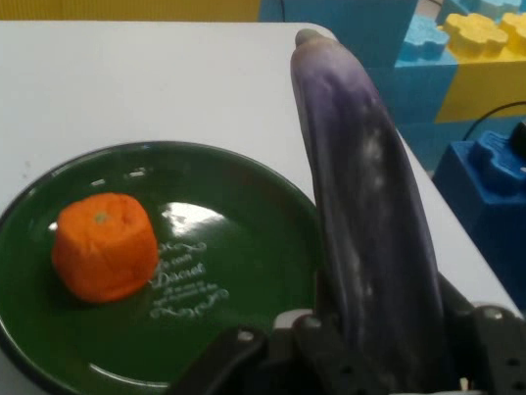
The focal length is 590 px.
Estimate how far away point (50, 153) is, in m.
0.470
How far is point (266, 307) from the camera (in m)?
0.398
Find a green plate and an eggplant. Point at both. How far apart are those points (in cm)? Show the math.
Green plate: at (239, 260), depth ≈ 42.2 cm
Eggplant: at (373, 230), depth ≈ 16.0 cm
Difference in the image plane ≈ 6.1 cm
Depth difference = 42.2 − 16.0 = 26.2 cm
Total distance = √(difference in the image plane² + depth difference²) = √(6.1² + 26.2²) = 26.9 cm
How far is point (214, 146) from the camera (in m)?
0.462
